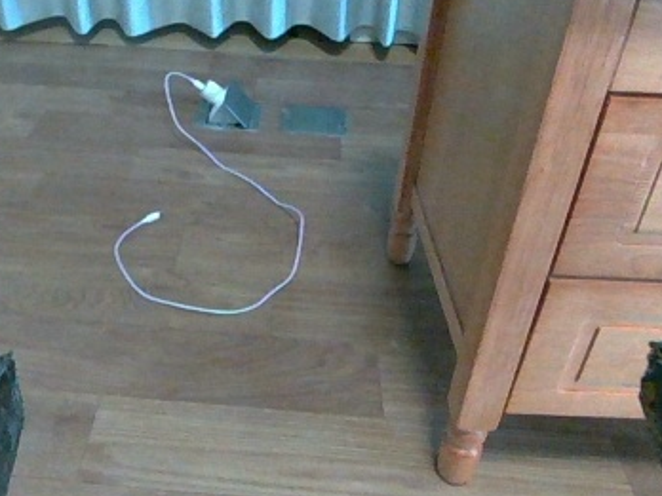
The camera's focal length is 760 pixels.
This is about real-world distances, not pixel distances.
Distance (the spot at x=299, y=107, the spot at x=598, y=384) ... 0.925 metres.
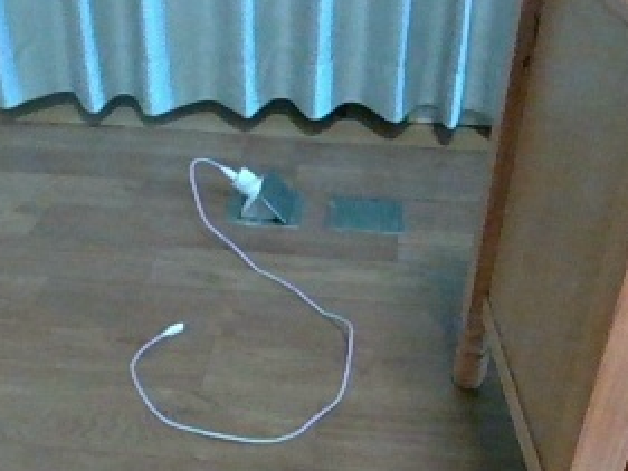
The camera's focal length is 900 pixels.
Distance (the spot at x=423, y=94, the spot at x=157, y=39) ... 0.499 metres.
